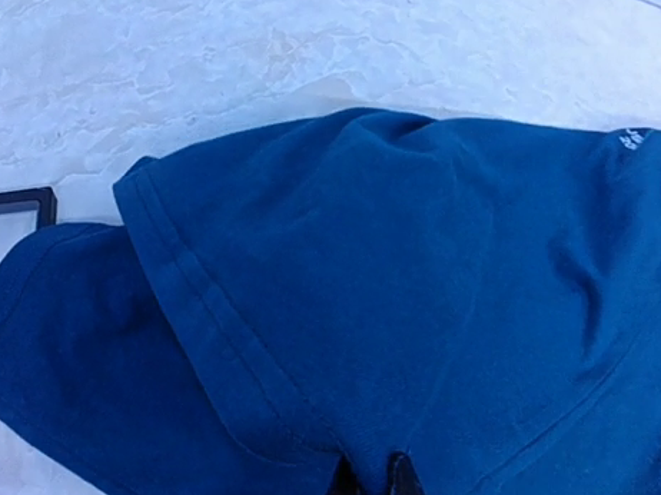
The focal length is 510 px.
(1) the camera and the surface at (83, 494) more than 40 centimetres apart?
A. No
B. Yes
Solution: A
(2) I'd like the distance from the camera to the surface at (205, 112).
A. 17.1 centimetres
B. 40.4 centimetres
C. 11.1 centimetres
D. 26.3 centimetres
Solution: D
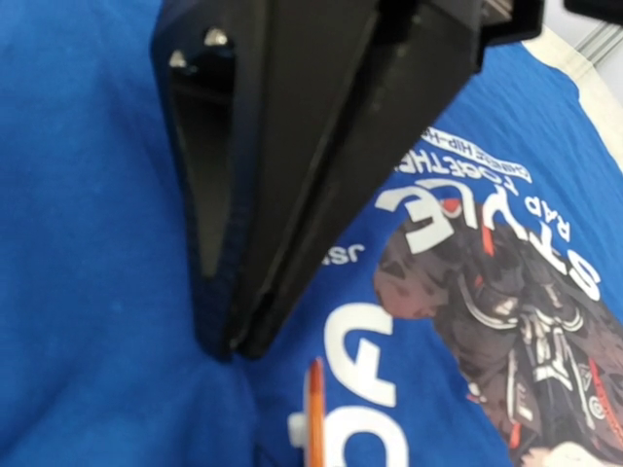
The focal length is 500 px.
(3) the camera and the surface at (112, 284) more than 20 centimetres apart?
A. No
B. Yes
Solution: A
(4) I'd like the distance from the camera to the surface at (45, 397).
A. 6.0 centimetres
B. 8.7 centimetres
C. 4.2 centimetres
D. 2.9 centimetres
Solution: B
